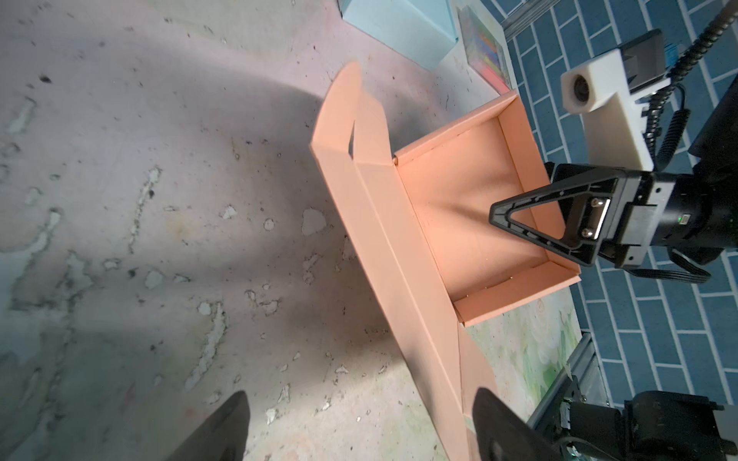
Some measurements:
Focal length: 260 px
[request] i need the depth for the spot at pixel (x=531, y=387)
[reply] Depth: 36.0 centimetres.
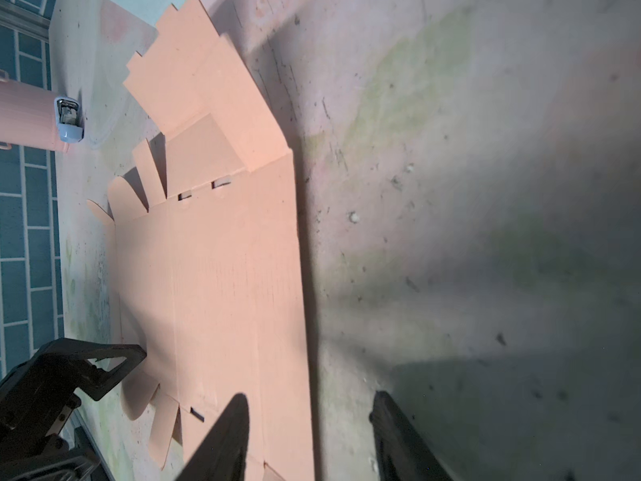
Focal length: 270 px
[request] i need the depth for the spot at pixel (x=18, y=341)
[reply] Depth: 53.4 centimetres.
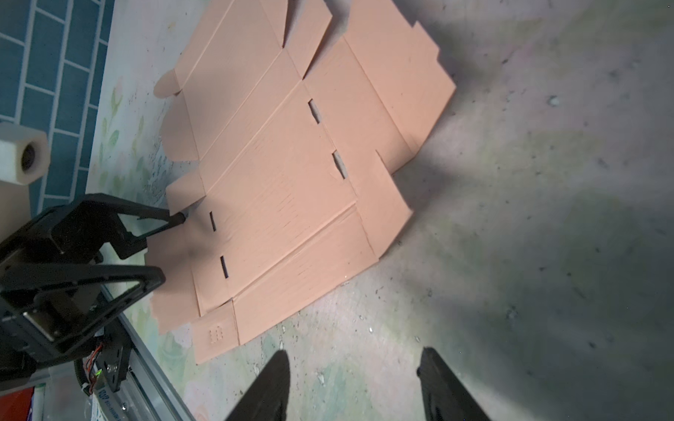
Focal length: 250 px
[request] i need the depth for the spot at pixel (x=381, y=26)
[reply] Depth: 14.7 centimetres.
